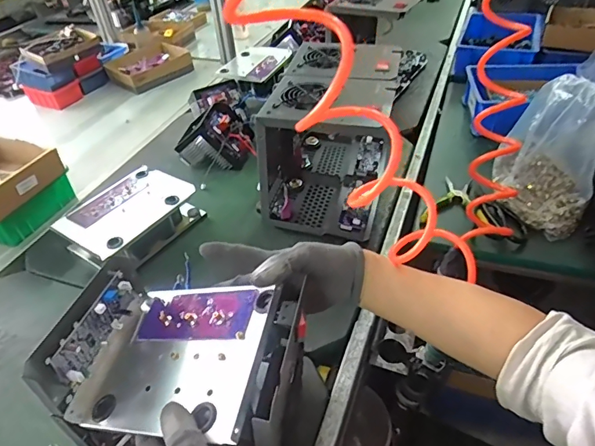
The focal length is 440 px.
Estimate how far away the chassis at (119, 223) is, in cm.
77.0
